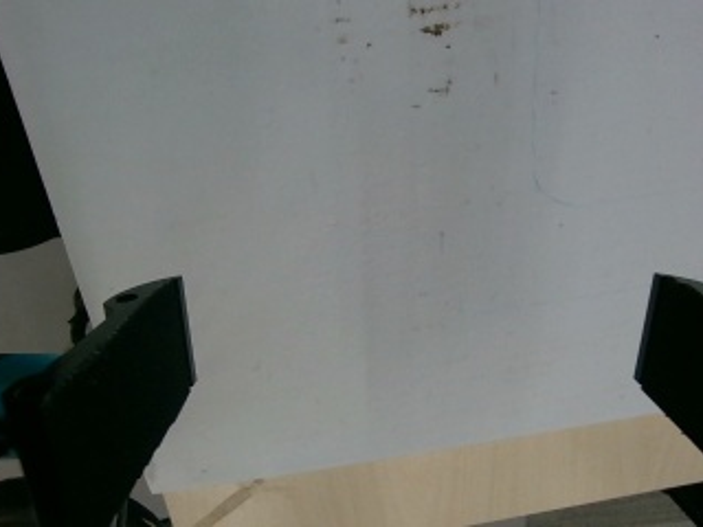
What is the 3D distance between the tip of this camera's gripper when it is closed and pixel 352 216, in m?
0.20

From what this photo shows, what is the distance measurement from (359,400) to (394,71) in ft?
0.77

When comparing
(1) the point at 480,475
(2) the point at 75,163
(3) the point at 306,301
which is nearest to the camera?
(2) the point at 75,163

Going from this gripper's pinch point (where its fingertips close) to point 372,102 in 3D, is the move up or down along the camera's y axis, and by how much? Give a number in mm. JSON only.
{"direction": "up", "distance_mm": 103}

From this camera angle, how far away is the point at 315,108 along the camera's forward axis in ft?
0.93

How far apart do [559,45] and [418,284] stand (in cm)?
17.4

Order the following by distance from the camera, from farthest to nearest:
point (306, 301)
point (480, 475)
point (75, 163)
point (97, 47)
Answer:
point (480, 475)
point (306, 301)
point (75, 163)
point (97, 47)

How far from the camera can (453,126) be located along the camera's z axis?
297mm

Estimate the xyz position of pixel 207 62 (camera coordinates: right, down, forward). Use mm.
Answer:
(-80, -113, 268)

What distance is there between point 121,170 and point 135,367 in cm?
23.9

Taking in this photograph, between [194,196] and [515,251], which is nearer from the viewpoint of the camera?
[194,196]

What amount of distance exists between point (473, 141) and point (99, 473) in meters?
0.28

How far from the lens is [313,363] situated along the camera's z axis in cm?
34.7

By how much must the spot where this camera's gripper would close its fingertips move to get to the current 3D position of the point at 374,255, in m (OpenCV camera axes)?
(0.004, -0.012, 0.209)

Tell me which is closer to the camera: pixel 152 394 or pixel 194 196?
pixel 152 394

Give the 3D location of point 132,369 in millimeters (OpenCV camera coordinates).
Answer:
(-36, 17, 79)

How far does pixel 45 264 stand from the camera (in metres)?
0.96

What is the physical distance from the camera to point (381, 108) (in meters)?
0.29

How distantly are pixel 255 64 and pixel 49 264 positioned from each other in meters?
0.89

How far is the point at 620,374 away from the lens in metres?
0.39

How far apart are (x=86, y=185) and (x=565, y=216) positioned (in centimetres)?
30.9

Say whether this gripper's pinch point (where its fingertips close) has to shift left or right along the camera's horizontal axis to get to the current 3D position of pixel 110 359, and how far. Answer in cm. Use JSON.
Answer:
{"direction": "left", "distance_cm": 4.8}

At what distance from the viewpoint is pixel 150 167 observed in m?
0.28

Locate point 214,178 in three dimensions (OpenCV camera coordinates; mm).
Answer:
(-83, -51, 292)

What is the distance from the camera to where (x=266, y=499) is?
407 mm

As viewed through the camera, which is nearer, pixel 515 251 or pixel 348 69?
pixel 348 69

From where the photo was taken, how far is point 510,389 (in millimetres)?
378
